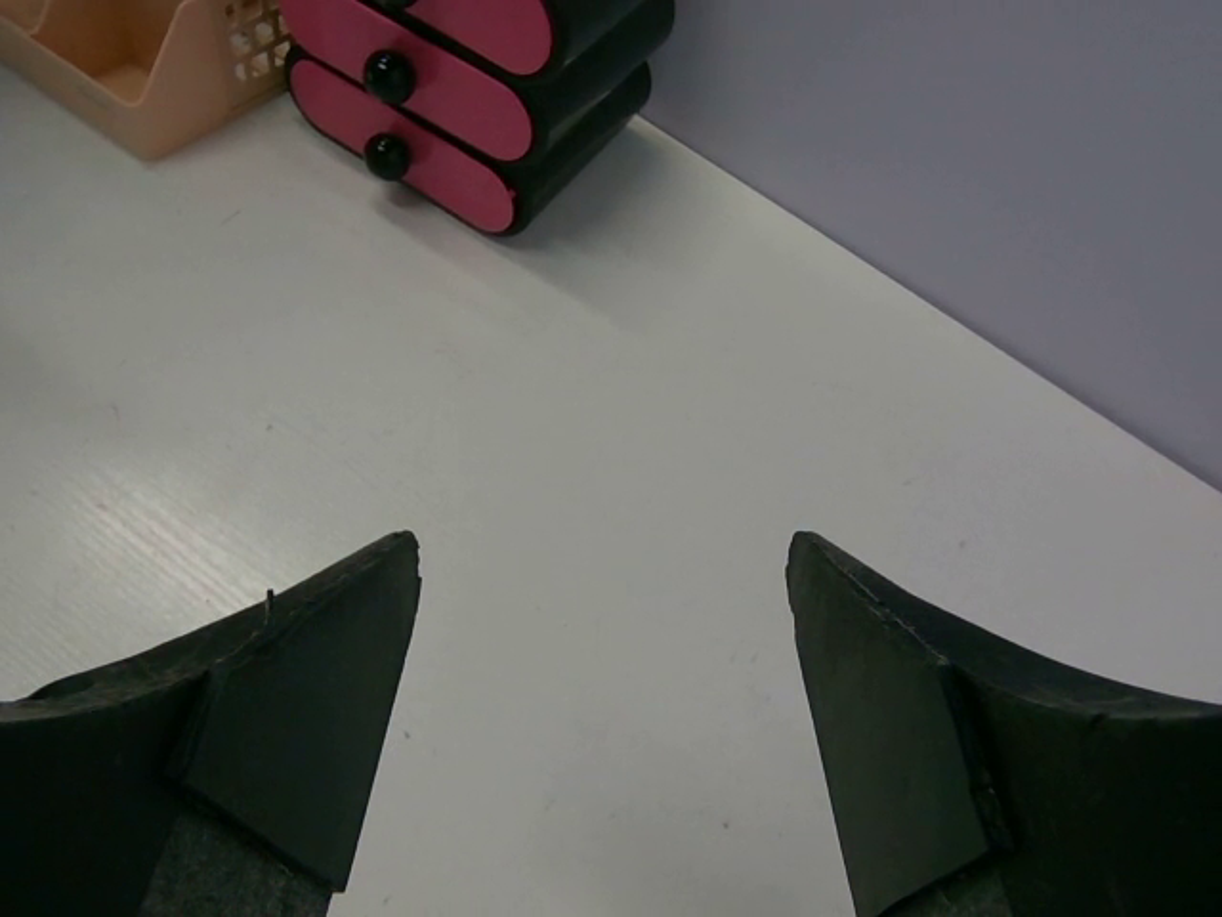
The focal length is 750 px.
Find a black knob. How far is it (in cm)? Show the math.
Location: (388, 71)
Edge pixels: (378, 99), (400, 54)
Size in the image = √((400 − 378)² + (99 − 54)²) = 50 px
Physical size ≈ 2.8 cm
Distance = focal length × physical size / size in the image = 750 × 2.8 / 50 = 42.0 cm
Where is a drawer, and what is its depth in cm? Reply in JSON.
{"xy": [489, 195], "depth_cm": 48.7}
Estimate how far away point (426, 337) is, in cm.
47.1
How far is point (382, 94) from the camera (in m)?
0.440
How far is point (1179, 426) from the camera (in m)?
0.584
